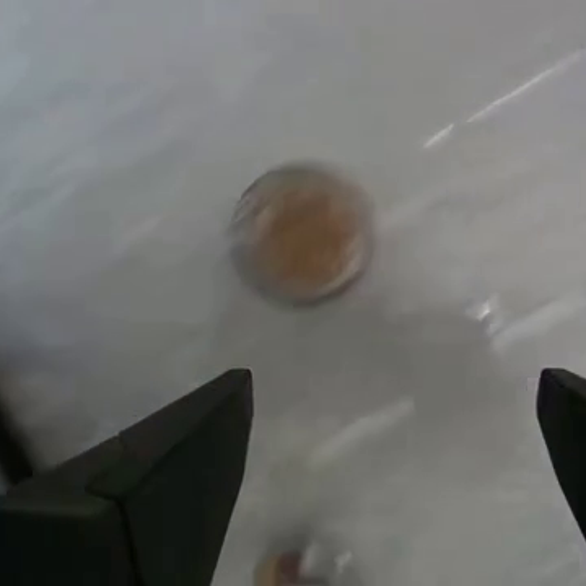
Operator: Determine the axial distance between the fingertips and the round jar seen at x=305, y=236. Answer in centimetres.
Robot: 8.3
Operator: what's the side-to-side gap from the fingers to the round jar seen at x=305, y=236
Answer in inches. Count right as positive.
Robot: -1.0
